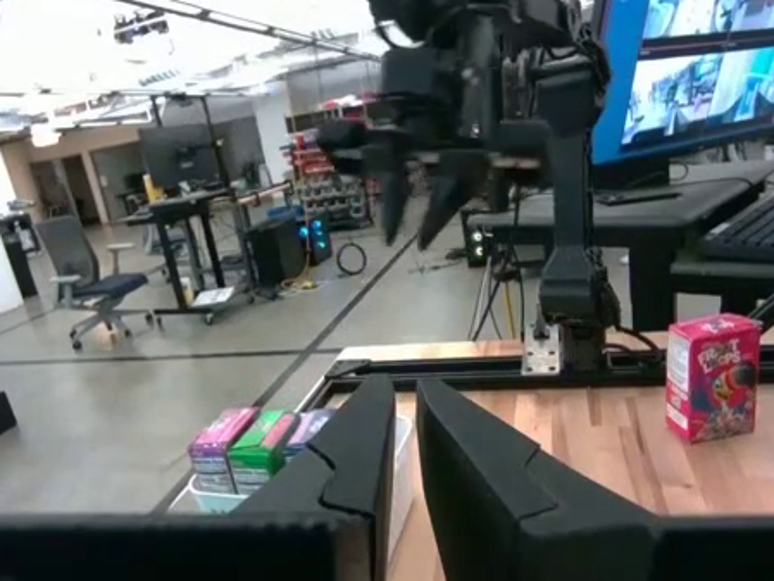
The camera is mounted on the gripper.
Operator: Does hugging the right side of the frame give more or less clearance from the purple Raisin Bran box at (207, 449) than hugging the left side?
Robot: more
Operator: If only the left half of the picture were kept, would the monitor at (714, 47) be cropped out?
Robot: yes
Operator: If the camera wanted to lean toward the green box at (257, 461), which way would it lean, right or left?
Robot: left
